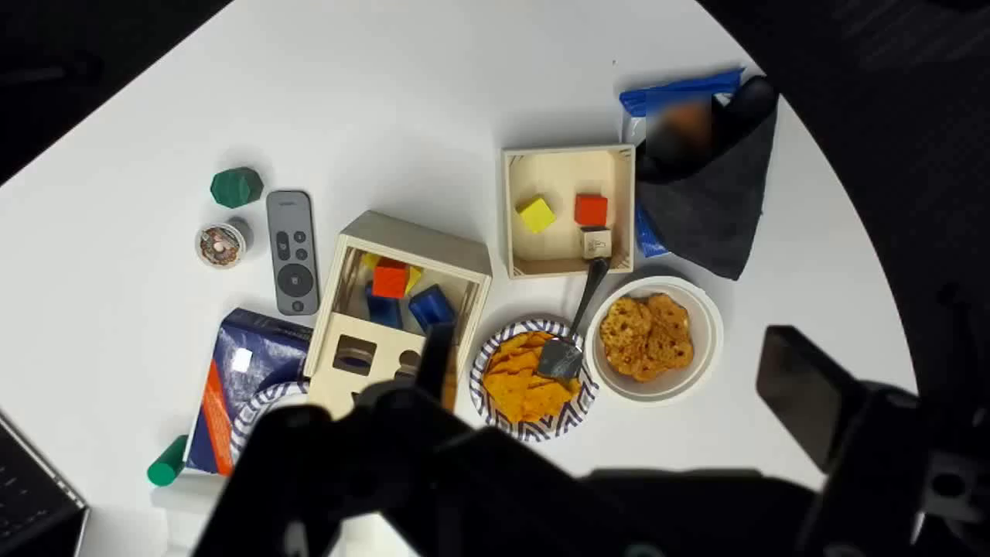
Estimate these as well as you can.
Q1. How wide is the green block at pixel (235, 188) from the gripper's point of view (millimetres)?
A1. Roughly 48 mm

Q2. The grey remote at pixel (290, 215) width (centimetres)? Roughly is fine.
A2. Roughly 5 cm

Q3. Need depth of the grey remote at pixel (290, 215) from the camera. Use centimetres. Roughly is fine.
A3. Roughly 62 cm

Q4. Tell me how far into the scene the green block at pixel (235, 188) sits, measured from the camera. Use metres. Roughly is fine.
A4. Roughly 0.57 m

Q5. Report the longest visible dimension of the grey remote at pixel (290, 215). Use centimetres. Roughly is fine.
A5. Roughly 14 cm

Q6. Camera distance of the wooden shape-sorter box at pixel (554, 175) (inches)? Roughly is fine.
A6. Roughly 25 in

